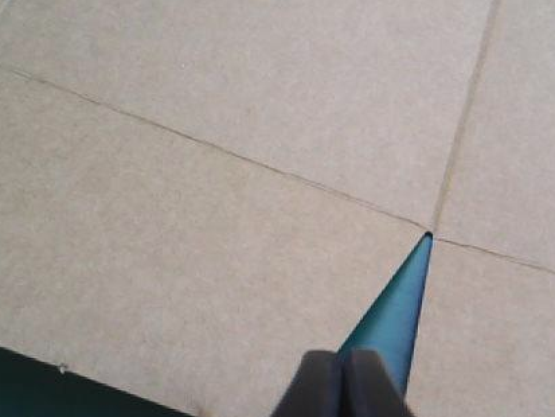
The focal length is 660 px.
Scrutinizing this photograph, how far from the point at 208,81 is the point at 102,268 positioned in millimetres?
92

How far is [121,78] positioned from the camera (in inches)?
10.76

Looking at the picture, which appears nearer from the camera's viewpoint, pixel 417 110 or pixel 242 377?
pixel 242 377

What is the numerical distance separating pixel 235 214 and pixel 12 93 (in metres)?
0.100

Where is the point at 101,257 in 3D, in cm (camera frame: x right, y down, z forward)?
(-5.9, 1.7, 23.0)

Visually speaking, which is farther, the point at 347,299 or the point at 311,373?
the point at 347,299

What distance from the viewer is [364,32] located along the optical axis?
291mm

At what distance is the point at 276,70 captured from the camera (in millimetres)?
281

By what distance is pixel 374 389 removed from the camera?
0.100m

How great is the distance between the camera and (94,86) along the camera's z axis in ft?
0.886

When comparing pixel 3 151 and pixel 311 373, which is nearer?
pixel 311 373

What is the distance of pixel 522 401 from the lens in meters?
0.210

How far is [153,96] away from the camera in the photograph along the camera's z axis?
270 millimetres

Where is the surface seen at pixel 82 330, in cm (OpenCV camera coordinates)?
(-6.1, 3.9, 21.6)

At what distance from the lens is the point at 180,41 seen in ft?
0.938

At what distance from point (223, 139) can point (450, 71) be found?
0.100 metres

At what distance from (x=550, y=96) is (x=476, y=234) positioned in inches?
2.91

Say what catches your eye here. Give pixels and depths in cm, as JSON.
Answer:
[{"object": "notch", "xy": [395, 295], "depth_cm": 23.2}]
